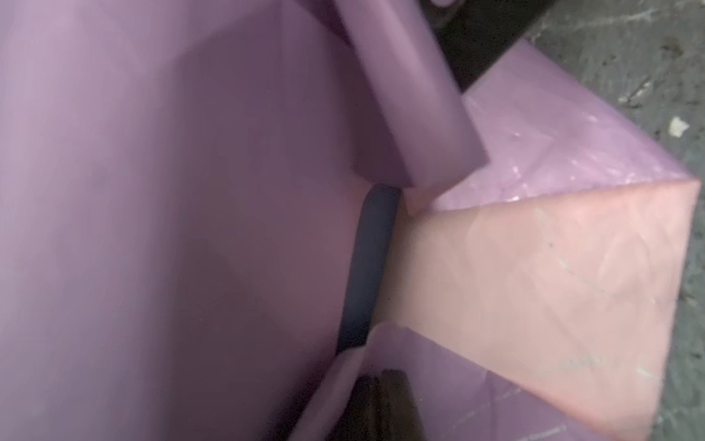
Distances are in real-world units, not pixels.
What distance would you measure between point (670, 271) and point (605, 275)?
0.01m

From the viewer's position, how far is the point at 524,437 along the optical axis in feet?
0.29

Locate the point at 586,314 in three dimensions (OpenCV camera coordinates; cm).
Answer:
(4.8, 1.8, 8.3)

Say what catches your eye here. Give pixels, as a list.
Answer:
- gift box (367, 268)

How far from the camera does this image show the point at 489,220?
0.09 meters

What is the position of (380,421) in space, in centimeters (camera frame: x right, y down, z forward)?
(0.6, 3.6, 8.3)

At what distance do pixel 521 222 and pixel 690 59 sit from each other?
4.5 cm

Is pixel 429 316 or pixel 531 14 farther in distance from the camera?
pixel 429 316

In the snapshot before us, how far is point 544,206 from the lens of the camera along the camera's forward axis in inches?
3.38

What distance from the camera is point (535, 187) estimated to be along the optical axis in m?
0.09

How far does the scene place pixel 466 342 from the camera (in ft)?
0.30

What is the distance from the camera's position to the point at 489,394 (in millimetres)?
90

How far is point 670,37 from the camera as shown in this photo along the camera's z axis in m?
0.08

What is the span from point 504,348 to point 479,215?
0.03m

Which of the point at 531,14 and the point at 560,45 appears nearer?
the point at 531,14

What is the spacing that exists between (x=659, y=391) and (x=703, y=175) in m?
0.04

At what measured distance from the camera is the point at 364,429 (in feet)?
0.26
